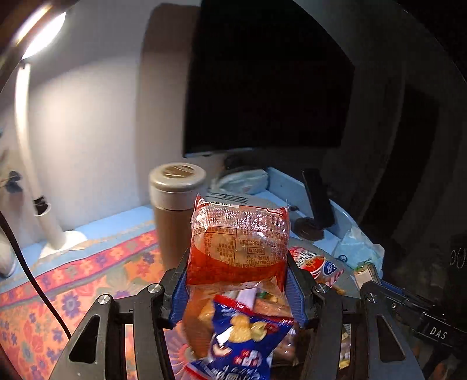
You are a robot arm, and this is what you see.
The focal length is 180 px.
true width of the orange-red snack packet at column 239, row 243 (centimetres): 5
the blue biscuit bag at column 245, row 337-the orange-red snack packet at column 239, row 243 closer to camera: orange-red snack packet
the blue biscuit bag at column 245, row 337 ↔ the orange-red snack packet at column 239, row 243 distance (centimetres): 11
